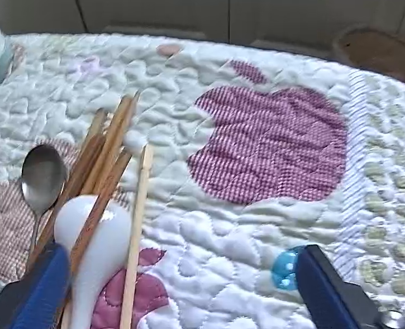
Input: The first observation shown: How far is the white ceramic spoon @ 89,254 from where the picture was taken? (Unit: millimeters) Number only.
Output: 201
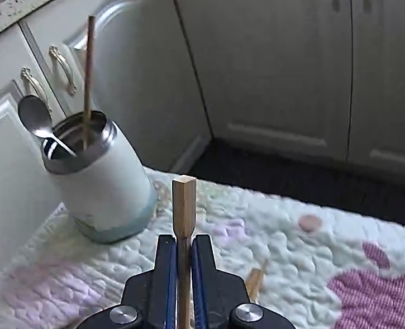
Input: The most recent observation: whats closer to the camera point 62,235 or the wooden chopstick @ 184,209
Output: wooden chopstick @ 184,209
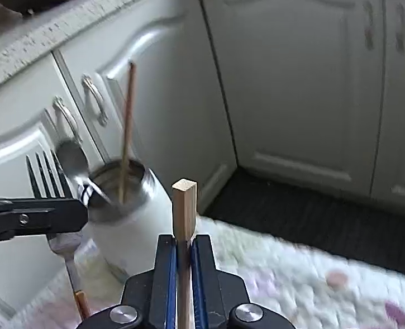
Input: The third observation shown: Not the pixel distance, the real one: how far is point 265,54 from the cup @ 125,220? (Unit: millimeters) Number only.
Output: 650
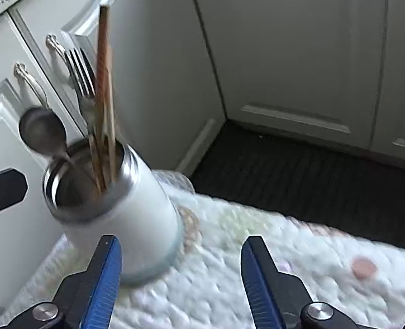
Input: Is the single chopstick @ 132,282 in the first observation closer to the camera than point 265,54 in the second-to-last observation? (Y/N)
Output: Y.
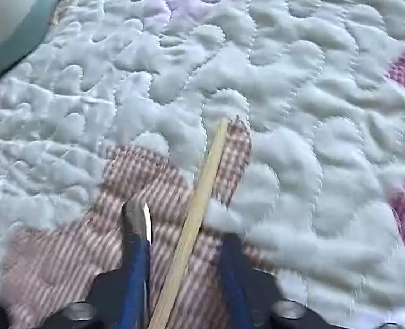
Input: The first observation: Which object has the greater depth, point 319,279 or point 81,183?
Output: point 81,183
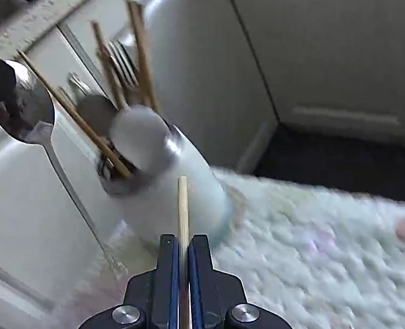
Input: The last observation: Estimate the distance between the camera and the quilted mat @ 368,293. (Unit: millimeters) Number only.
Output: 251
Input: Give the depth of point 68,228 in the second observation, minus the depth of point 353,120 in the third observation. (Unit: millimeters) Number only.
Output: -405
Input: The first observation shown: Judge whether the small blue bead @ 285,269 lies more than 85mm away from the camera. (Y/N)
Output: Y.
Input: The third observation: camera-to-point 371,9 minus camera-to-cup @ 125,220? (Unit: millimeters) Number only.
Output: 275
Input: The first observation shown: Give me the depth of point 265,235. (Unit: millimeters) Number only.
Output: 214
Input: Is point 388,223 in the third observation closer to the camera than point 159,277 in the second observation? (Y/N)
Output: N.
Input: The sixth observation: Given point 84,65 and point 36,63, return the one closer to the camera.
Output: point 36,63
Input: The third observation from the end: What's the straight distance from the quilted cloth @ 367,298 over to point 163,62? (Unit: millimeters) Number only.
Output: 644
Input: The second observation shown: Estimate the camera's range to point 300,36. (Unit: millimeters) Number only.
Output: 762
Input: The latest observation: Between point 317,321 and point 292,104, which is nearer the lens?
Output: point 317,321
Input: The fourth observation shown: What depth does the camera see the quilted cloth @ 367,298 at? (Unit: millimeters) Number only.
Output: 262
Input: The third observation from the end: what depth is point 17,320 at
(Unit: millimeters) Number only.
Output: 69
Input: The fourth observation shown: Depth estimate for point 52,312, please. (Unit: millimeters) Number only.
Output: 74
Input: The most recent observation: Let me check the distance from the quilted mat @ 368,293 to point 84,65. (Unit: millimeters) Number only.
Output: 511
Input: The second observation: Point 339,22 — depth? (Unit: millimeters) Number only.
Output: 685
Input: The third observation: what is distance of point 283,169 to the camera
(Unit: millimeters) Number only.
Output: 1081
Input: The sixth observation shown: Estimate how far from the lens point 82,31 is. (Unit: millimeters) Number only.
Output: 511
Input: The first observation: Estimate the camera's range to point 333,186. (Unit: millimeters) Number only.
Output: 230
